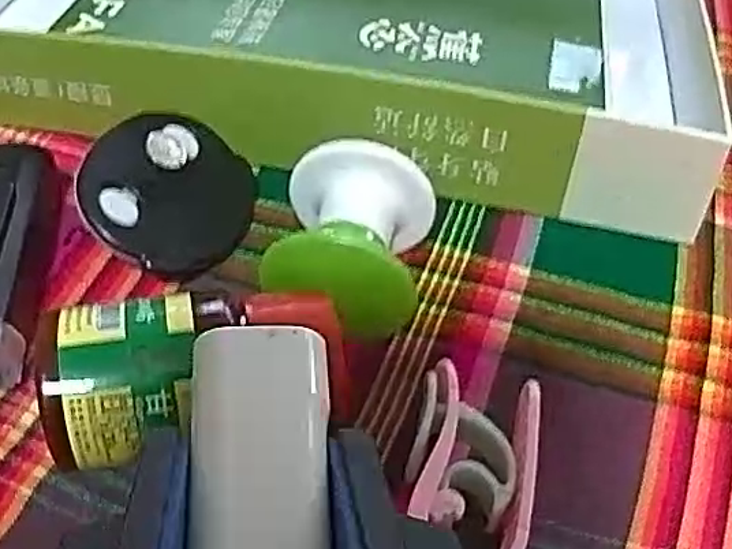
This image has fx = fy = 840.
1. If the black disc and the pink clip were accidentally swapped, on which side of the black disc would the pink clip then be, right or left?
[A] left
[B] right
A
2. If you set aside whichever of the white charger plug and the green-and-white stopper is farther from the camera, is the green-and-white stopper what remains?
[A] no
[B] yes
A
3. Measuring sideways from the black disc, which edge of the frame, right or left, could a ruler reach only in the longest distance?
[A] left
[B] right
B
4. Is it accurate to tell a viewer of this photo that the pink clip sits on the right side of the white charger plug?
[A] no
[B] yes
B
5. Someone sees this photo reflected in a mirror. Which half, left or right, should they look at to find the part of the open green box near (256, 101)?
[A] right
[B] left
A
